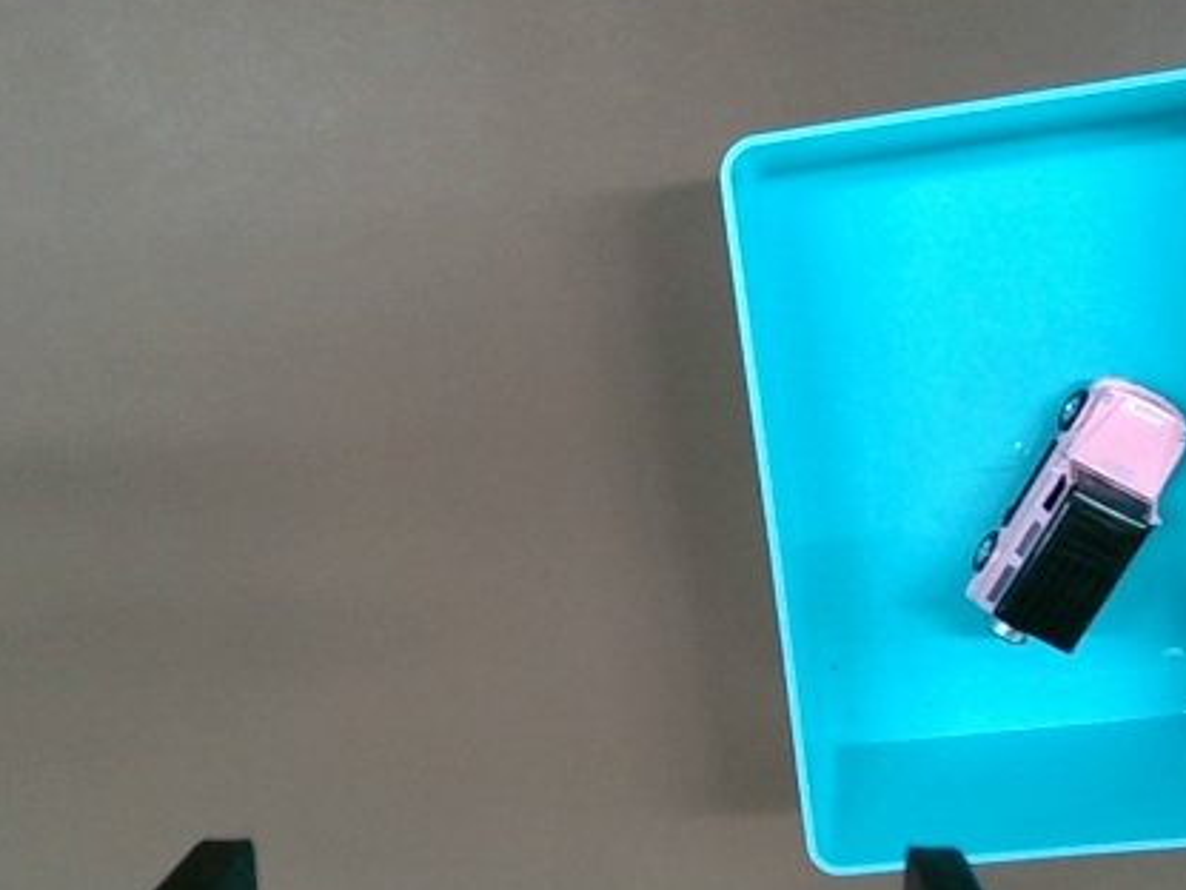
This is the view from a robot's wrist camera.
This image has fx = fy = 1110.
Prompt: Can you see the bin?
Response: Yes

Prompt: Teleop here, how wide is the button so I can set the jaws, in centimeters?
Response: Not in view

